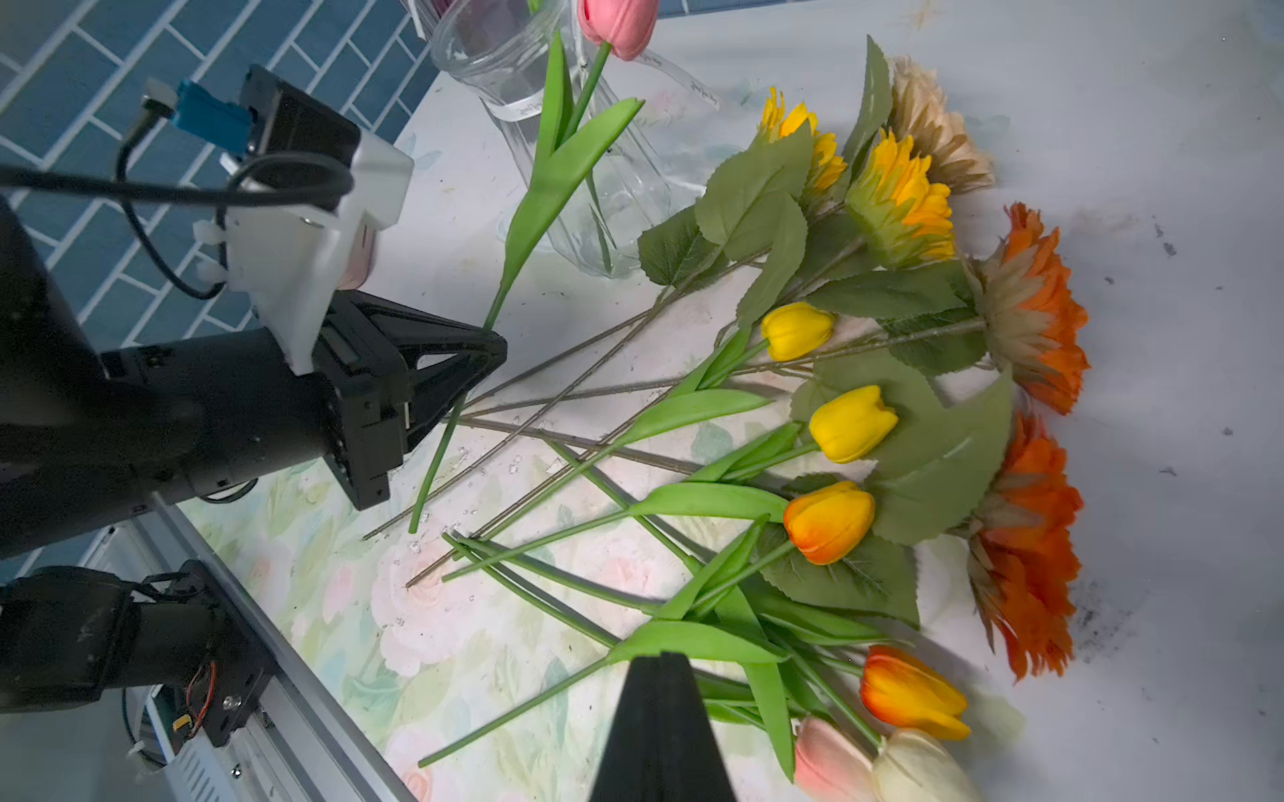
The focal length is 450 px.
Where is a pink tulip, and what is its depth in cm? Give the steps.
Pixel: (626, 37)
Edges: (583, 30), (653, 30)
Span in the image = 653 - 583 = 70 px
Physical span ≈ 3.4 cm
Distance = focal length · physical span / span in the image = 450 · 3.4 / 70 = 21.9 cm
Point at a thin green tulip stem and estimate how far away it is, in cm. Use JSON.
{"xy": [590, 670], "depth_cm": 28.2}
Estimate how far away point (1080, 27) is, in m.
0.323
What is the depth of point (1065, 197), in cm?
28.6
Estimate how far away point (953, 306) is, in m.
0.261
